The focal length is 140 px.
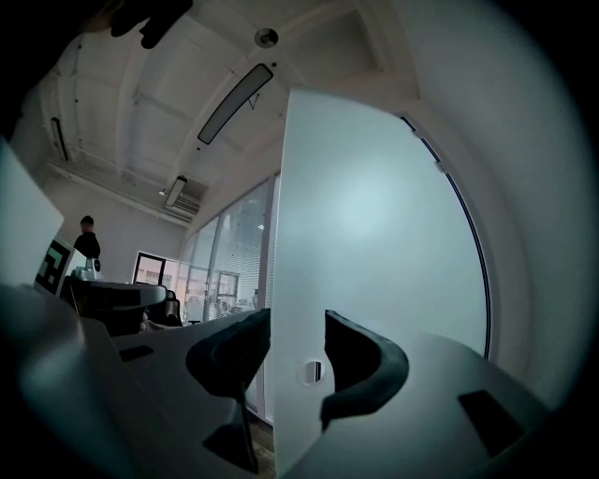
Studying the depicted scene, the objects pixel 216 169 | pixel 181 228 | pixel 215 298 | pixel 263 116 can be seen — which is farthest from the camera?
pixel 181 228

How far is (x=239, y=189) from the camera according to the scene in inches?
75.26

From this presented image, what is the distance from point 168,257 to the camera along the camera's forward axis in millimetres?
3189

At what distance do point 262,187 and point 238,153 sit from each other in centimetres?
171.3

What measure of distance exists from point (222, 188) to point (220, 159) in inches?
29.04

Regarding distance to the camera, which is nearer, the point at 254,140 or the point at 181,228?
the point at 254,140

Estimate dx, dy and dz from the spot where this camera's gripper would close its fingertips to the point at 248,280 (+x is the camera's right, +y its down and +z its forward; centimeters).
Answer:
(-44.7, 30.7, 110.2)

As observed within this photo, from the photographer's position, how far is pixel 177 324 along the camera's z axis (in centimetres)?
153.1

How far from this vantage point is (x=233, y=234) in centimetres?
161.4

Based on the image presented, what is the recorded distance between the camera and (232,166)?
8.500ft

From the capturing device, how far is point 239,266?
135.3 centimetres

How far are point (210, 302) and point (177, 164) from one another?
2.952 m

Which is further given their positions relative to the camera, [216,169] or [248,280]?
[216,169]

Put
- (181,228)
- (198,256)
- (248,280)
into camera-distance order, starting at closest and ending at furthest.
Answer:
(248,280), (198,256), (181,228)

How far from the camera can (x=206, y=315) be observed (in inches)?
60.92

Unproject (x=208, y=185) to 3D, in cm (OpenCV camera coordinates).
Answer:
(-238.4, -143.6, 322.1)

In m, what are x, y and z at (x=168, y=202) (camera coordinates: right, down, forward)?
(-2.845, -0.827, 2.402)

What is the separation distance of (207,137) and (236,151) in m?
1.240

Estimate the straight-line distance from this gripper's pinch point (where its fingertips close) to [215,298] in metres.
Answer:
1.820

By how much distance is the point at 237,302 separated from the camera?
1.218m

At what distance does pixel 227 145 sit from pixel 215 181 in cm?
112.0

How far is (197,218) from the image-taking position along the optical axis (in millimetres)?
3148

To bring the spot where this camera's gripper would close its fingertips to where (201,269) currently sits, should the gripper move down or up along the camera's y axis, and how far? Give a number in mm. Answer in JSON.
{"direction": "down", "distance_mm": 425}

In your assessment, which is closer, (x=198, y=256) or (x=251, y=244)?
(x=251, y=244)

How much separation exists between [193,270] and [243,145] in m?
2.576

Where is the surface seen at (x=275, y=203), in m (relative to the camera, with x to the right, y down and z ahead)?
(-0.219, -0.344, 1.291)
